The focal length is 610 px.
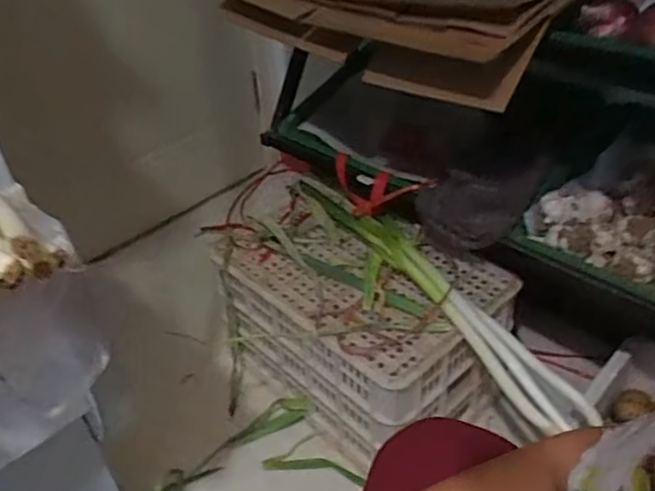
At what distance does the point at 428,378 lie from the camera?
863 millimetres

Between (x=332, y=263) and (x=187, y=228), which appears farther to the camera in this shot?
(x=187, y=228)

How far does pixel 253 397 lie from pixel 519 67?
0.751 meters

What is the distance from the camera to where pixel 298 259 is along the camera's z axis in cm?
98.1

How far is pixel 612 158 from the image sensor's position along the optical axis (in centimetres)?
83.7

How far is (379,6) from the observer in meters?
0.631

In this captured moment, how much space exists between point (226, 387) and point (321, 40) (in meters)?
0.701

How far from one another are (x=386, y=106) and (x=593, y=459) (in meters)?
0.574

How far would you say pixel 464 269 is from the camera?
91.8 cm

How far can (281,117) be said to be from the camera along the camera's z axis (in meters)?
1.009

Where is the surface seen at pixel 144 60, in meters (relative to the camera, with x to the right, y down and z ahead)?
(-0.385, -0.388, 1.289)

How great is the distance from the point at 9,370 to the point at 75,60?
40.98 inches

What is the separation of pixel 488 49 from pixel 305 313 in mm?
486

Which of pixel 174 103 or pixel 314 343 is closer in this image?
pixel 314 343

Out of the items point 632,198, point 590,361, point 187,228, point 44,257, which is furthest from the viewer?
point 187,228

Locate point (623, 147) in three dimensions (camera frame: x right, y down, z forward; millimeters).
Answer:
(401, -134, 831)

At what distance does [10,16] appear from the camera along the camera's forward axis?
1.327 m

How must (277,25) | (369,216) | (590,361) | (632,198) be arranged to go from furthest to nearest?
(590,361) → (369,216) → (632,198) → (277,25)

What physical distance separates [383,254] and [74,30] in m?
0.861

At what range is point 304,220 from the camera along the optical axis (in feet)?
3.336

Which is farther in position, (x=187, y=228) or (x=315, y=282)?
(x=187, y=228)

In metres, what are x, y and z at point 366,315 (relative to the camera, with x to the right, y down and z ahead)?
(0.057, 0.103, 0.902)

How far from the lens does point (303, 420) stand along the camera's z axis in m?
1.059
